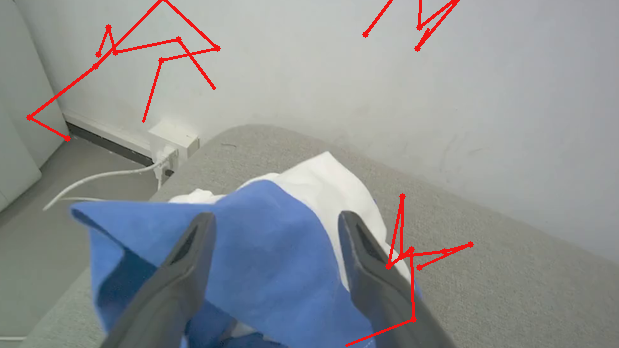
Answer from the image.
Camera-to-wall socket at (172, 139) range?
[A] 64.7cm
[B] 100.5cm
A
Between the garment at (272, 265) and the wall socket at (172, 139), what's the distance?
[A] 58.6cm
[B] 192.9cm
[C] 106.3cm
A
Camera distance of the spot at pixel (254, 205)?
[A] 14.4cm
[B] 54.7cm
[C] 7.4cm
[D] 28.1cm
A
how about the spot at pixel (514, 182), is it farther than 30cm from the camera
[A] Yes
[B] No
A
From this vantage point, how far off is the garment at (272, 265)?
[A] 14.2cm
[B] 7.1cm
A
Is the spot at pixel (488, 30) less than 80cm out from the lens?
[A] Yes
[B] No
A
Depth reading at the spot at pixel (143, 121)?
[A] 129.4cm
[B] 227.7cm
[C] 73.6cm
C
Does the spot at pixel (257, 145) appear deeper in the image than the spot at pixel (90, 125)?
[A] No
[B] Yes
A
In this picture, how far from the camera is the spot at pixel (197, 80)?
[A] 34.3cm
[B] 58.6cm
B
